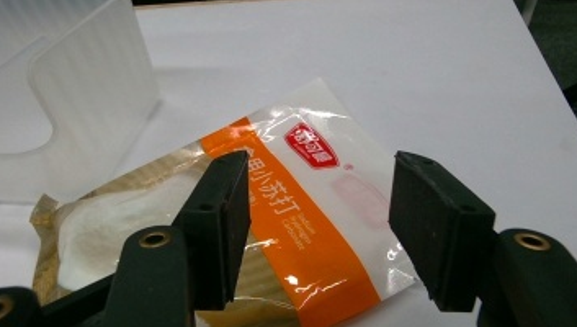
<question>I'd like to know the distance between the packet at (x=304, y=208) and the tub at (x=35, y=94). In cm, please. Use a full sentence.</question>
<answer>The Euclidean distance from the packet at (x=304, y=208) to the tub at (x=35, y=94) measures 14.6 centimetres.</answer>
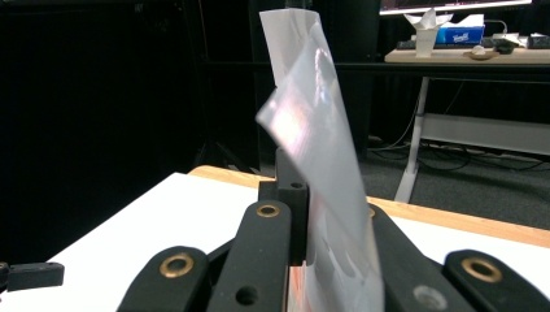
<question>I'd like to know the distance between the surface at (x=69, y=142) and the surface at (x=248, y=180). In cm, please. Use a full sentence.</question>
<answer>The Euclidean distance from the surface at (x=69, y=142) to the surface at (x=248, y=180) measures 76.4 centimetres.</answer>
